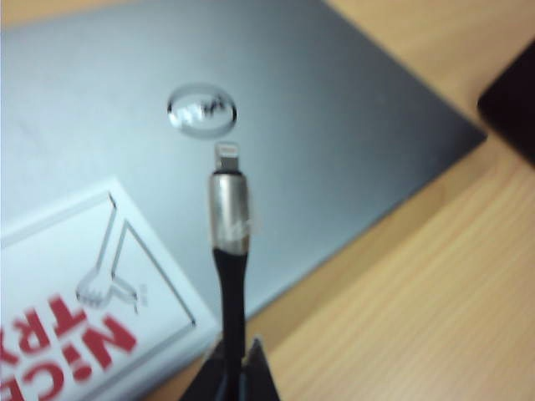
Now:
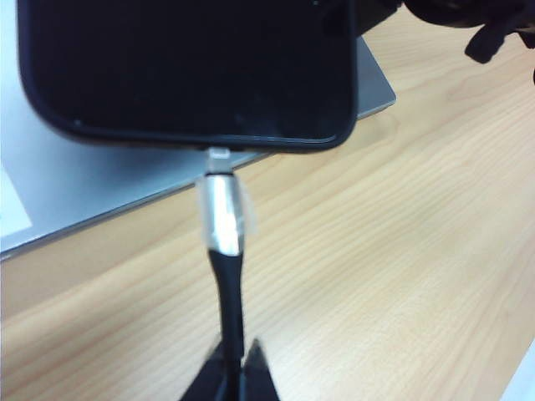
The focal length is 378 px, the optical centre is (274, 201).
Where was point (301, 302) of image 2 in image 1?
[449, 354]
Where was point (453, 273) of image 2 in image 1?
out of view
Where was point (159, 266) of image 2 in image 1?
[312, 341]
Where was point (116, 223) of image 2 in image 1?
[270, 310]
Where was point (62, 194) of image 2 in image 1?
hidden
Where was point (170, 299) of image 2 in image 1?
[328, 370]
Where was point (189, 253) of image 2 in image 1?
[334, 325]
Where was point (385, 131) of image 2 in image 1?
[486, 164]
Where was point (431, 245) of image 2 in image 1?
out of view
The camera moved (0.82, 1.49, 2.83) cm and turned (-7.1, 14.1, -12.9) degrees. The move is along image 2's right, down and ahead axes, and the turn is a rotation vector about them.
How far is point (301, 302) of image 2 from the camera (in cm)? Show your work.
Same point in image 1: (449, 354)
Lens distortion: small
Corrected for the turn = (449, 354) rotated by (7.1, -14.1, 12.9) degrees = (313, 315)
Shift in y = 315 - 302 = 13 px
Pixels from centre = 315 - 201 = 114 px
Depth = (focal length * move down - pixels from centre * move ahead) / shift = (378 * 1.49 - 114 * 2.83) / 13 = (563.22 - 322.62) / 13 = 240.6 / 13 = 18.5 cm
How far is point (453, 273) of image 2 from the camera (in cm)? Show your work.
Same point in image 1: out of view, so can't triangulate
Depth ~ 25.7 cm
